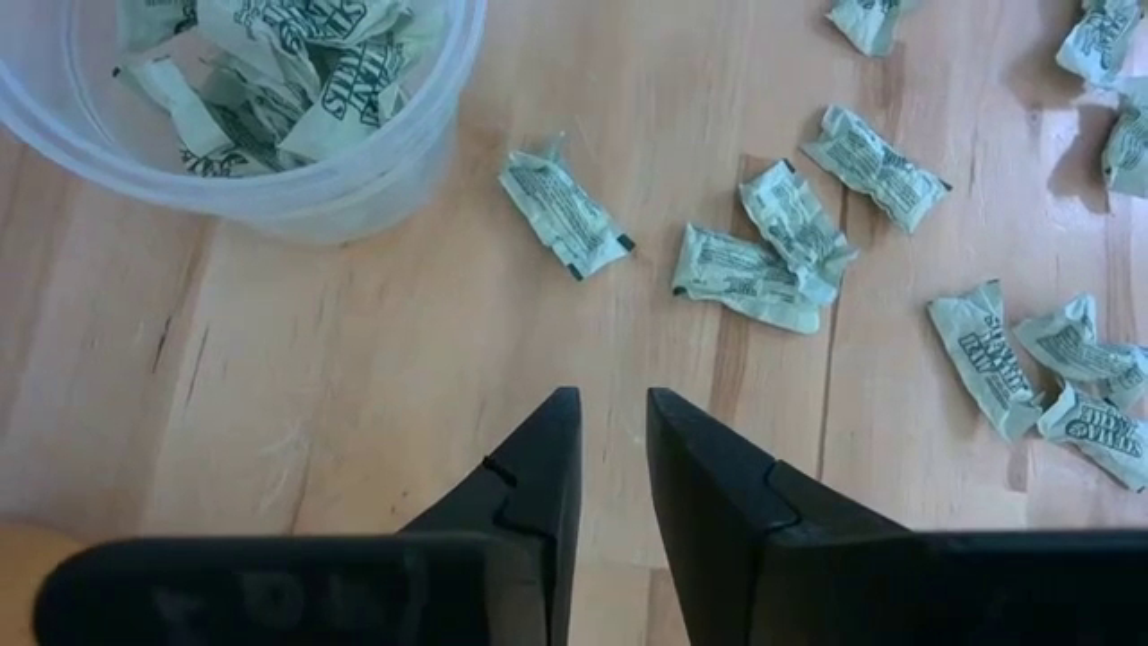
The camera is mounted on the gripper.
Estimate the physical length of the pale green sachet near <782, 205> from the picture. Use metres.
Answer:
I'd guess 0.050 m.
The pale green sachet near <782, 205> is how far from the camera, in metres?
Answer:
Its depth is about 0.218 m.
